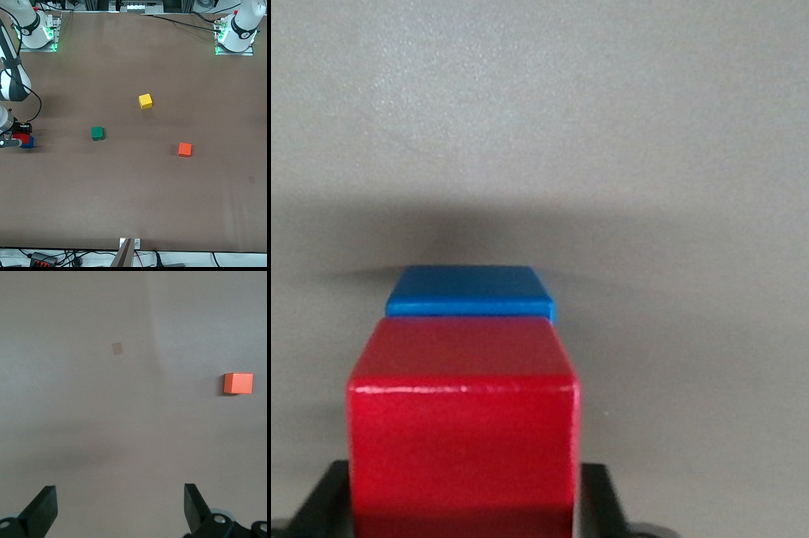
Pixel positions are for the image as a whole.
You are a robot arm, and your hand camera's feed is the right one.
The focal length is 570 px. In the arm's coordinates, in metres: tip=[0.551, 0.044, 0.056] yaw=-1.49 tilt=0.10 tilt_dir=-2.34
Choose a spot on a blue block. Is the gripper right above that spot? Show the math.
Blue block: at (470, 292)
Where the gripper would land: (473, 490)
Gap right in the image ~ 0.001 m
Gap up in the image ~ 0.055 m
Image right, in the arm's axes = (cos(yaw), sin(yaw)) = (cos(-1.49), sin(-1.49)) = (0.081, -0.997)
Image up, in the arm's axes = (-sin(yaw), cos(yaw)) = (0.997, 0.081)
Move = gap right * image right + gap up * image up = 0.001 * (0.081, -0.997) + 0.055 * (0.997, 0.081) = (0.055, 0.003) m
Goal = tip + move = (0.551, 0.044) + (0.055, 0.003) = (0.606, 0.047) m
Length of the move = sqrt(0.055**2 + 0.003**2) = 0.055 m
Lined up (within 0.02 m)? 0.055 >= 0.02, so no
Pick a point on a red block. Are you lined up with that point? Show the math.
Red block: at (464, 443)
Where the gripper would land: (473, 490)
Gap right in the image ~ -0.001 m
Gap up in the image ~ 0.033 m
Image right, in the arm's axes = (cos(yaw), sin(yaw)) = (cos(-1.49), sin(-1.49)) = (0.081, -0.997)
Image up, in the arm's axes = (-sin(yaw), cos(yaw)) = (0.997, 0.081)
Move = gap right * image right + gap up * image up = -0.001 * (0.081, -0.997) + 0.033 * (0.997, 0.081) = (0.033, 0.004) m
Goal = tip + move = (0.551, 0.044) + (0.033, 0.004) = (0.584, 0.048) m
Length of the move = sqrt(0.033**2 + 0.004**2) = 0.033 m
Lined up (within 0.02 m)? 0.033 >= 0.02, so no
